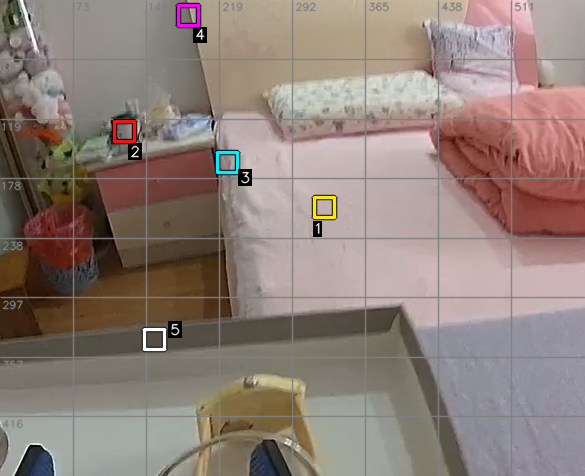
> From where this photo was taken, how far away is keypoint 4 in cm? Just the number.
187.3
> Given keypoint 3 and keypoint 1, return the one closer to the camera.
keypoint 1
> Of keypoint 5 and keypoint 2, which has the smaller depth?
keypoint 5
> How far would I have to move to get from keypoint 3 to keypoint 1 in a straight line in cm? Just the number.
49.0
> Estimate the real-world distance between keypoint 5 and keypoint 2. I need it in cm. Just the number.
169.7
